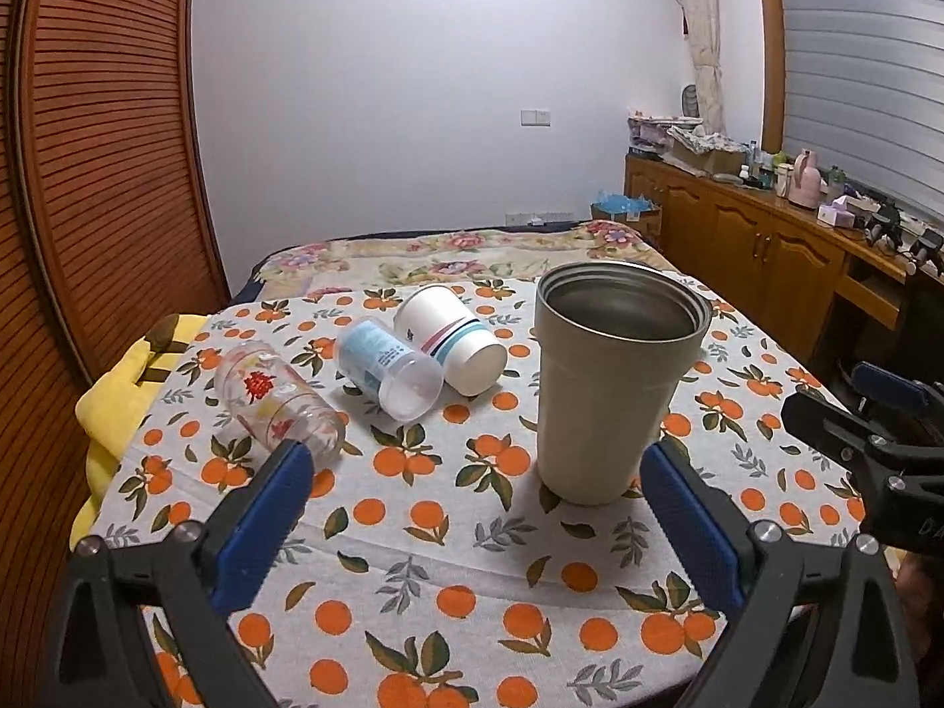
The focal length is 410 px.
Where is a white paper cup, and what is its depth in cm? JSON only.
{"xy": [449, 337], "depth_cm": 31.9}
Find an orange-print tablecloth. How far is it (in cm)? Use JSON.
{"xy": [429, 553], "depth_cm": 20.9}
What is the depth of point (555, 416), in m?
0.208
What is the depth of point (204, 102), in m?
1.595
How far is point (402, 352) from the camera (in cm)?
29.2
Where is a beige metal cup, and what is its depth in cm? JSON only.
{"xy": [612, 383], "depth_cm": 17.5}
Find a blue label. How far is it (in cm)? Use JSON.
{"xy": [371, 347], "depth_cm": 30.0}
